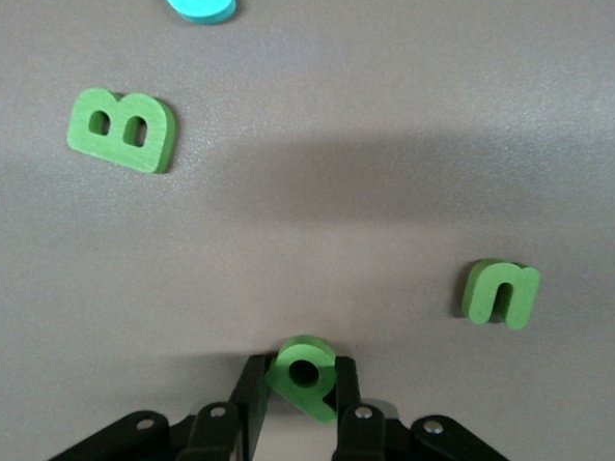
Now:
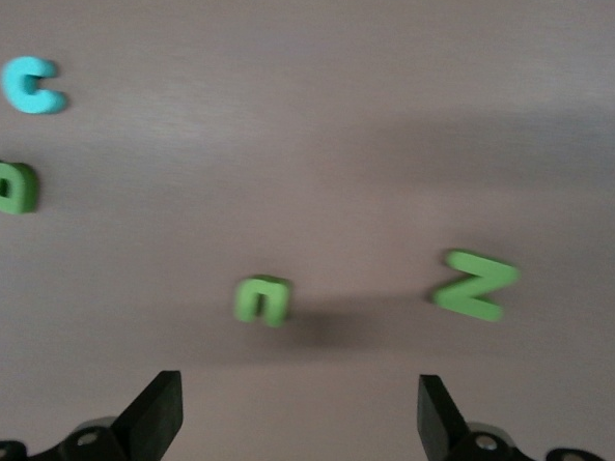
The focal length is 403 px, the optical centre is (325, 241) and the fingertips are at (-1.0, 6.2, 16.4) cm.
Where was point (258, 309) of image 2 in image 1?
[494, 307]
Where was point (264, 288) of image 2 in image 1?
[513, 275]
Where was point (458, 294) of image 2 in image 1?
out of view
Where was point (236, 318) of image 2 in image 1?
[470, 320]
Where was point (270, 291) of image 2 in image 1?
[520, 279]
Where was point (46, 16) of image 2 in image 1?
out of view
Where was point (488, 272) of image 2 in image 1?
out of view
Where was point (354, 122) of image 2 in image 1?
out of view
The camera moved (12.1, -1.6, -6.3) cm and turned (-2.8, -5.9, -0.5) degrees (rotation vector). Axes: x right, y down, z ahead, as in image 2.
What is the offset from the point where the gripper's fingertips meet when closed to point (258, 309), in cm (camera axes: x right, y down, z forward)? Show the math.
In image 1: (494, 307)
Lens distortion: small
Without the rotation = (494, 307) rotated by (2.8, 5.9, 0.5) degrees = (543, 291)
Parallax in x = 543 − 258 = 285 px
Pixels from centre = 543 − 325 = 218 px
Depth = (focal length × move right − pixels from centre × move ahead) / parallax = (403 × 12.1 − 218 × (-6.3)) / 285 = (4876.3 − (-1373.4)) / 285 = 6249.7 / 285 = 21.9 cm
Right of the camera = (x − centre x) × depth / focal length = (258 − 325) × 21.9 / 403 = -3.6 cm
Down from the camera = (y − centre y) × depth / focal length = (309 − 241) × 21.9 / 403 = 3.7 cm
From the fingertips = (right, down, depth) − fingertips = (-3.6, 3.7, 21.9) − (-1.0, 6.2, 16.4) = (-2.6, -2.5, 5.5) cm
If I closed now, would that point be between the fingertips? no
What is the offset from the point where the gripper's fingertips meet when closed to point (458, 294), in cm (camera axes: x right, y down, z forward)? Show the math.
In image 1: out of view, so can't triangulate
Depth by eye ≈ 19.2 cm
Right of the camera = (x − centre x) × depth / focal length = (458 − 325) × 19.2 / 403 = 6.3 cm
Down from the camera = (y − centre y) × depth / focal length = (294 − 241) × 19.2 / 403 = 2.5 cm
From the fingertips = (right, down, depth) − fingertips = (6.3, 2.5, 19.2) − (-1.0, 6.2, 16.4) = (7.3, -3.7, 2.8) cm
If I closed now, would that point be between the fingertips? no
